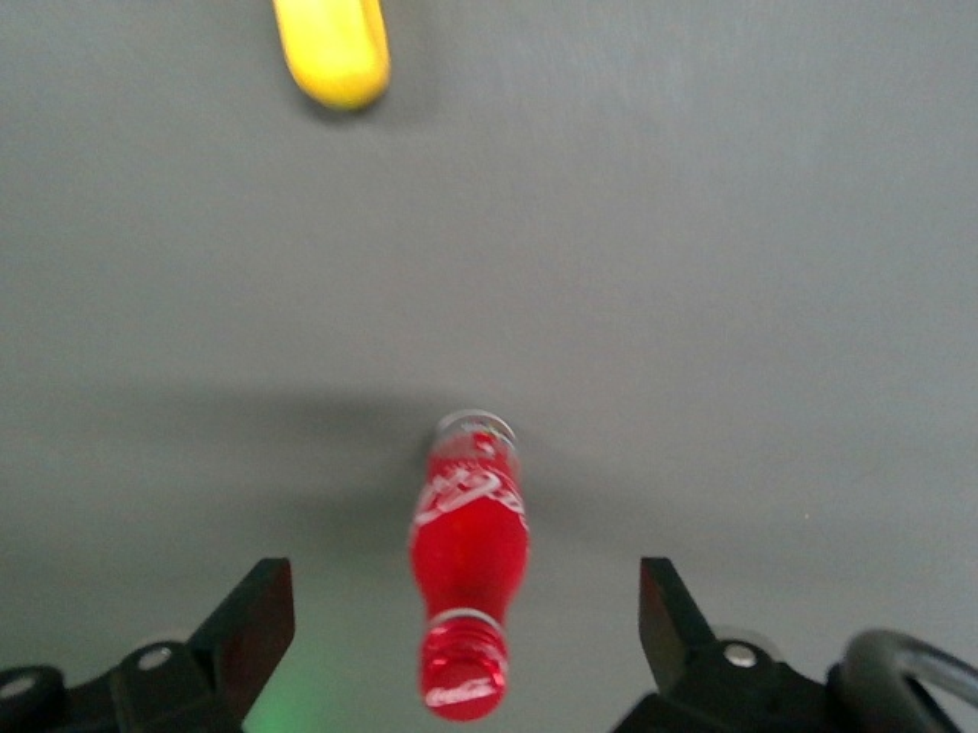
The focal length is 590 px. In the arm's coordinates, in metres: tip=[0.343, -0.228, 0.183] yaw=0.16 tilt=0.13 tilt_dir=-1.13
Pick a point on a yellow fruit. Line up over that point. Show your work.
Yellow fruit: pixel (333, 51)
Going straight down, the gripper lands at: (467, 379)
Gap right in the image: about -0.053 m
Gap up in the image: about 0.162 m
Image right, in the arm's axes = (cos(yaw), sin(yaw)) = (cos(0.16), sin(0.16)) = (0.987, 0.159)
Image up, in the arm's axes = (-sin(yaw), cos(yaw)) = (-0.159, 0.987)
Move = gap right * image right + gap up * image up = -0.053 * (0.987, 0.159) + 0.162 * (-0.159, 0.987) = (-0.078, 0.151) m
Goal = tip + move = (0.343, -0.228) + (-0.078, 0.151) = (0.265, -0.077) m
Distance to move = sqrt((-0.078)^2 + 0.151^2) = 0.170 m
Lined up before the move (within 0.02 m)? 0.170 >= 0.02, so no
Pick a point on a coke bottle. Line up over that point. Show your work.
Coke bottle: pixel (471, 558)
Going straight down, the gripper lands at: (467, 379)
Gap right in the image: about 0.002 m
Gap up in the image: about -0.023 m
Image right, in the arm's axes = (cos(yaw), sin(yaw)) = (cos(0.16), sin(0.16)) = (0.987, 0.159)
Image up, in the arm's axes = (-sin(yaw), cos(yaw)) = (-0.159, 0.987)
Move = gap right * image right + gap up * image up = 0.002 * (0.987, 0.159) + (-0.023) * (-0.159, 0.987) = (0.006, -0.022) m
Goal = tip + move = (0.343, -0.228) + (0.006, -0.022) = (0.349, -0.250) m
Distance to move = sqrt(0.006^2 + (-0.022)^2) = 0.023 m
Lined up before the move (within 0.02 m)? 0.023 >= 0.02, so no
